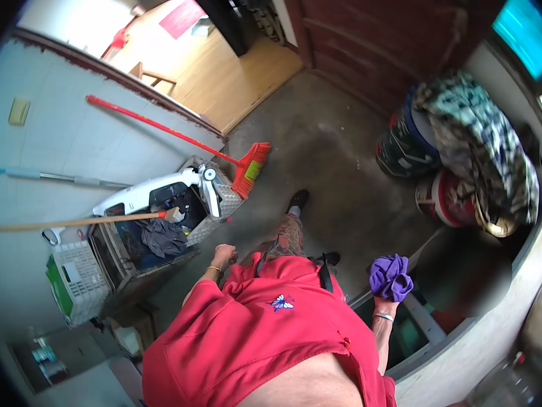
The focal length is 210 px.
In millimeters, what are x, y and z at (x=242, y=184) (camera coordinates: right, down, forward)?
(-177, -116, 1294)

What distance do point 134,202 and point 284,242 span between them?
0.738m

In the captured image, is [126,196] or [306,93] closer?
[126,196]

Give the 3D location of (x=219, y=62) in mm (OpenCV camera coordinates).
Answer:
(-429, -1130, 1376)

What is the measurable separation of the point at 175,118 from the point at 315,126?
84.6 cm

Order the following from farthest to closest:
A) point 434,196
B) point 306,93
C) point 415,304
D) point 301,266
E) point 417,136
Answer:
point 306,93 > point 434,196 > point 415,304 > point 417,136 > point 301,266

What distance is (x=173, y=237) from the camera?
1128 mm

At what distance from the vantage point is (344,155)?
46.28 inches

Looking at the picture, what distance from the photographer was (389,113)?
39.25 inches

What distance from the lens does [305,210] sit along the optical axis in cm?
123.0

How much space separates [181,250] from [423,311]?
134.8 centimetres

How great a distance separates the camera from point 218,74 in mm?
1377

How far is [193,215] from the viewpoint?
1.213m

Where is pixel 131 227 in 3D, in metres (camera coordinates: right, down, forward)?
(-0.859, 0.143, 1.072)

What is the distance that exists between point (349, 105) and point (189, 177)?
3.465ft

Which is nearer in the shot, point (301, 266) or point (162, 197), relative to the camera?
point (301, 266)

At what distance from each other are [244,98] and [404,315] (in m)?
1.638

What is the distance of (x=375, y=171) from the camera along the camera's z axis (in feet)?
3.644

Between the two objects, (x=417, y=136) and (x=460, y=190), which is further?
(x=417, y=136)

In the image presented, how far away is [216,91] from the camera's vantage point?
141.8 cm

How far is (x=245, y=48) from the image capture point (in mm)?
1361

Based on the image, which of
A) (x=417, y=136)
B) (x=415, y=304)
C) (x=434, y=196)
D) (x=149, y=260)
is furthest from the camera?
(x=149, y=260)

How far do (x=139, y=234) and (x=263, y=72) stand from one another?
4.561 feet
